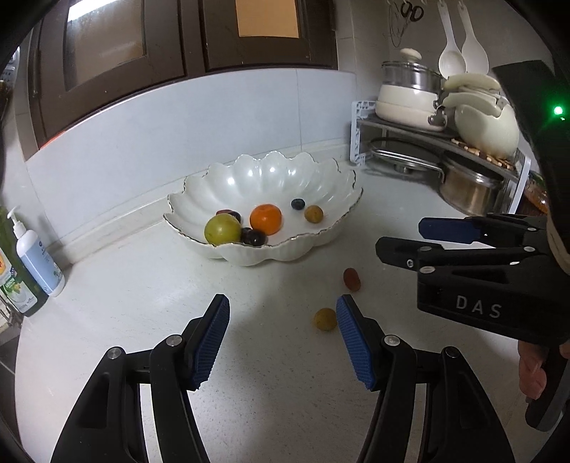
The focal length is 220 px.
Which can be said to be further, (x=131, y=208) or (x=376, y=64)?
(x=376, y=64)

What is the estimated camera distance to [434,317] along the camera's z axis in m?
0.191

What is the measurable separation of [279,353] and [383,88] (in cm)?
52.4

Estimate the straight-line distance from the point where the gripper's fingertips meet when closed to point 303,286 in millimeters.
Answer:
121

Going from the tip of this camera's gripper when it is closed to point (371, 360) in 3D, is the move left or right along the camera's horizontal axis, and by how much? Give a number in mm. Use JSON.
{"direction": "right", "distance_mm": 32}

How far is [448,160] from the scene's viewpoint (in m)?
0.320

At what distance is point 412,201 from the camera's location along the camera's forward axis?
0.376m

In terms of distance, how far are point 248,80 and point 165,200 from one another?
28.4cm

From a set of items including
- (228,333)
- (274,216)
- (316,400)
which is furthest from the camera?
(274,216)

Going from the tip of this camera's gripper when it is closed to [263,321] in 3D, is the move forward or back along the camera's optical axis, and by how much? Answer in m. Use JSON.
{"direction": "forward", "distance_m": 0.085}

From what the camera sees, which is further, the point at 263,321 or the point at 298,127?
the point at 298,127

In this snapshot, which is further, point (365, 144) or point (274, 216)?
point (365, 144)

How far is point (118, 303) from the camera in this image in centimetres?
23.6

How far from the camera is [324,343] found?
0.627 ft

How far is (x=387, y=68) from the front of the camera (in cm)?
31.9

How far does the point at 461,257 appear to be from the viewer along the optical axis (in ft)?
0.257

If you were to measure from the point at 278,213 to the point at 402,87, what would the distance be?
14.57 inches

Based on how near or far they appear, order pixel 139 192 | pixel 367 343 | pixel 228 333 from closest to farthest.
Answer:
pixel 367 343
pixel 228 333
pixel 139 192

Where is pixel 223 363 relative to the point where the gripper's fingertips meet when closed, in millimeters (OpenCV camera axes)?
(-56, 80, 50)

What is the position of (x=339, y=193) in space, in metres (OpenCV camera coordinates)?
(0.087, -0.074, 0.322)

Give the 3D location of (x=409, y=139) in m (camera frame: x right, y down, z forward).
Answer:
(0.376, -0.306, 0.519)

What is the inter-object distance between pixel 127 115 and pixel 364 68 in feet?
1.881

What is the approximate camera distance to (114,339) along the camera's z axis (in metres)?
0.192

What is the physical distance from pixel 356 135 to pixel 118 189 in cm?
52.3

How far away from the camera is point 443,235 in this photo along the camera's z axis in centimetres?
14.1

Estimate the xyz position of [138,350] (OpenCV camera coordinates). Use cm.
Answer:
(-16.2, 12.2, 18.5)

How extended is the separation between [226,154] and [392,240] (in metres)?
0.373
